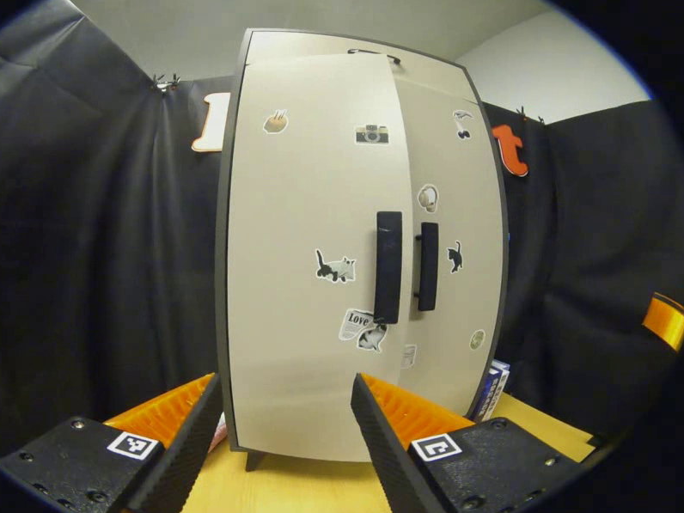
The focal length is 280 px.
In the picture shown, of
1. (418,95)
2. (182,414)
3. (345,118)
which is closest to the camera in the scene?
(182,414)

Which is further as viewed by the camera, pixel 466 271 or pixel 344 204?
pixel 466 271

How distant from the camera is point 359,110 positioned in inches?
11.86

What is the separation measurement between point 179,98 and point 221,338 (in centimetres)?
102.5

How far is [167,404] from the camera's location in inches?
3.42

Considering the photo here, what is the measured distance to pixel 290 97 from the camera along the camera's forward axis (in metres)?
0.315

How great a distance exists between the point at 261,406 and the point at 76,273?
513 millimetres

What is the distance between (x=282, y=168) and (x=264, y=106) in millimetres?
118

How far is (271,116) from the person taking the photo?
0.319 m

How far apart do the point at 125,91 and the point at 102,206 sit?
1.420 ft

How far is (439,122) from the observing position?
1.386 feet

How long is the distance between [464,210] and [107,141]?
2.818 feet

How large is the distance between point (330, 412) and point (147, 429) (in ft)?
0.995

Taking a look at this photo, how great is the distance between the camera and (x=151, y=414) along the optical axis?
75 millimetres

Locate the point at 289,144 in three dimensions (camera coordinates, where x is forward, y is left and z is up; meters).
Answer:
(0.317, 0.062, 0.161)

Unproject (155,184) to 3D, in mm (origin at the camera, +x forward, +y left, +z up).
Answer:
(715, 594, 275)

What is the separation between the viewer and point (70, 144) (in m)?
0.317

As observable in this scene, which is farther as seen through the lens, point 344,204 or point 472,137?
point 472,137

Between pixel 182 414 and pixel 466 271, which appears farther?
pixel 466 271

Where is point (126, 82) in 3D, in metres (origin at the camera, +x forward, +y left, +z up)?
(0.467, 0.610, 0.621)

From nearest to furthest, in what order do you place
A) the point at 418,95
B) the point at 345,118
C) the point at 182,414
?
the point at 182,414 → the point at 345,118 → the point at 418,95

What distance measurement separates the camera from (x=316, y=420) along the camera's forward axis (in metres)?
0.316

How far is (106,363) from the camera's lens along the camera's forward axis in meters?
0.454
